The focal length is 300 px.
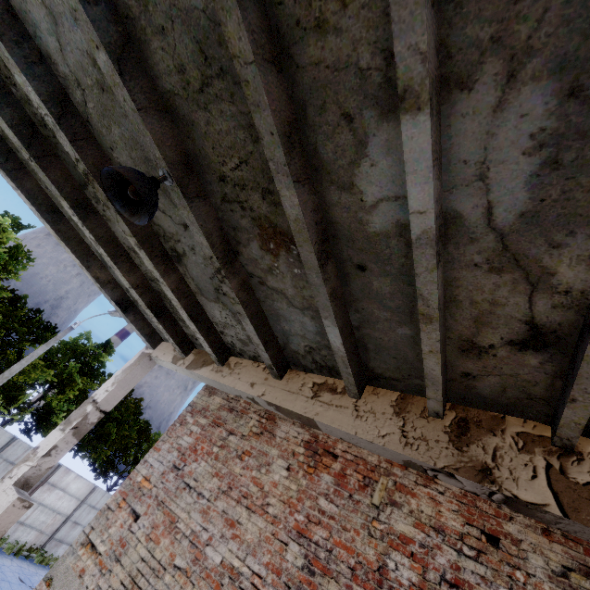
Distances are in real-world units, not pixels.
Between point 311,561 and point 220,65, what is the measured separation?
16.4ft

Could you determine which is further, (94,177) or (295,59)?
(94,177)

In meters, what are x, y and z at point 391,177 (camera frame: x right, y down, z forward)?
(0.73, -0.89, 2.25)

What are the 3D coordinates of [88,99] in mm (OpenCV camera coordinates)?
(-2138, -2021, 3060)

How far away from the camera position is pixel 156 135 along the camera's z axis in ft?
8.80

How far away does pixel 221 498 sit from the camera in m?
4.25

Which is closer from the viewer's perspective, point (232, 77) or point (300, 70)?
point (300, 70)

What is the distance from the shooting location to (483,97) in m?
1.74

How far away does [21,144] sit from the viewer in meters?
3.60

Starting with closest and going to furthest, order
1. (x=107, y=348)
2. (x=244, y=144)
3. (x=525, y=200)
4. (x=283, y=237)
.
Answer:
(x=525, y=200), (x=244, y=144), (x=283, y=237), (x=107, y=348)

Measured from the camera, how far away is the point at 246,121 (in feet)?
8.09

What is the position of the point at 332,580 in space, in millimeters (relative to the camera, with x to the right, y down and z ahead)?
(401, 3099, 3224)

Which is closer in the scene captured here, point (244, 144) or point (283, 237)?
point (244, 144)

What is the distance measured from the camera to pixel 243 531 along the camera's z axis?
385cm

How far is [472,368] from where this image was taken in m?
3.12

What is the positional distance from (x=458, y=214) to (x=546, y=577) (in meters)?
3.49

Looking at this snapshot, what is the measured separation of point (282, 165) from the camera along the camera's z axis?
88.9 inches

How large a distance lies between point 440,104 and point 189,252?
127 inches

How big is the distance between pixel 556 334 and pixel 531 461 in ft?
4.45

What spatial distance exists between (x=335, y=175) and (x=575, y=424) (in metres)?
3.03

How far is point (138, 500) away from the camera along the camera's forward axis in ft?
15.1

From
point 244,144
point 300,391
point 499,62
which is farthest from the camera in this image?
point 300,391

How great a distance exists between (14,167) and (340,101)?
4.98 meters
